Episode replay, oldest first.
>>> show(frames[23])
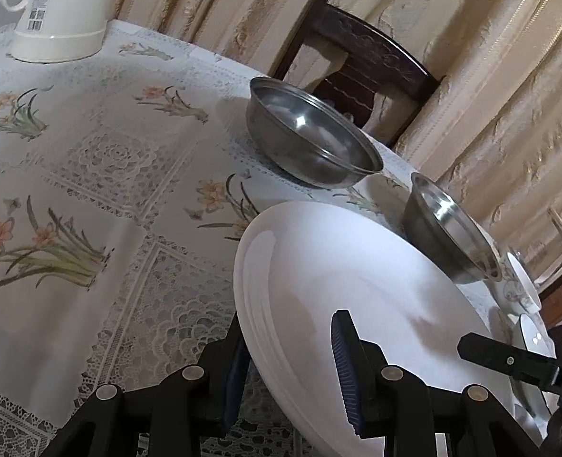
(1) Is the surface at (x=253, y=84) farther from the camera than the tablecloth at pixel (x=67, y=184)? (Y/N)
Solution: Y.
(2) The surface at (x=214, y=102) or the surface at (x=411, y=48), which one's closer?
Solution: Going with the surface at (x=214, y=102).
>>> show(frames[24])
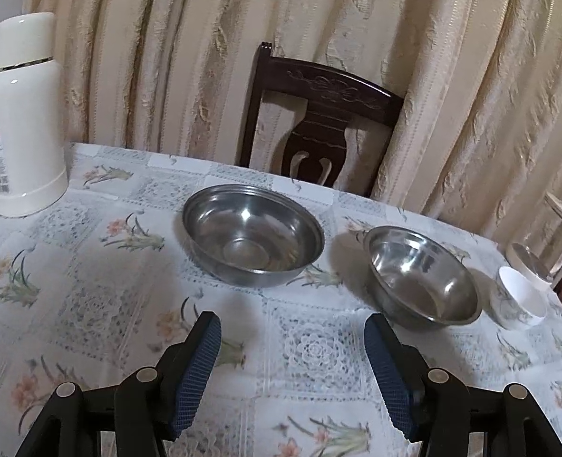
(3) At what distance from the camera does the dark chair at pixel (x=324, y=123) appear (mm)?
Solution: Somewhere near 695 millimeters.
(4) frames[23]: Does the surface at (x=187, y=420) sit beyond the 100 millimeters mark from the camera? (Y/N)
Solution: N.
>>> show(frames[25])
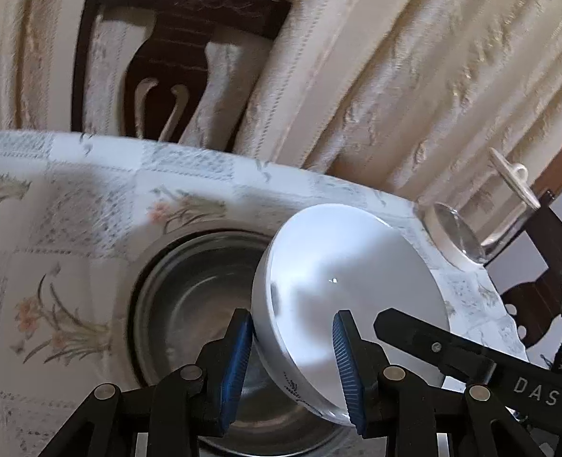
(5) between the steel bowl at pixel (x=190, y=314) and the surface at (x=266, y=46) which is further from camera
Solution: the surface at (x=266, y=46)
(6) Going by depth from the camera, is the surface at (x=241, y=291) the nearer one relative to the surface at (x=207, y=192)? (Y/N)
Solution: Y.
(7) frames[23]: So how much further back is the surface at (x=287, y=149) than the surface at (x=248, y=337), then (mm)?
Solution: By about 127 millimeters.
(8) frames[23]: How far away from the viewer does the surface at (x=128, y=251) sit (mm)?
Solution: That's 130 millimeters.
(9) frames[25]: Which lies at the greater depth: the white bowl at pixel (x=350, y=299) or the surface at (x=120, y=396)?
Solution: I think the white bowl at pixel (x=350, y=299).
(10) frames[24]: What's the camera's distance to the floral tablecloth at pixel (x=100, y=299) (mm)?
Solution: 221 millimeters.
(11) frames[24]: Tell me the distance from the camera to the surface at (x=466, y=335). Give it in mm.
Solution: I'd estimate 300 millimeters.
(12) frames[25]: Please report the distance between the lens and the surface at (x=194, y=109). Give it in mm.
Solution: I'd say 527 millimeters.
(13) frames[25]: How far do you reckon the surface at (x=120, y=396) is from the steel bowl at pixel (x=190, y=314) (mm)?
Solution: Estimated: 112 millimeters.
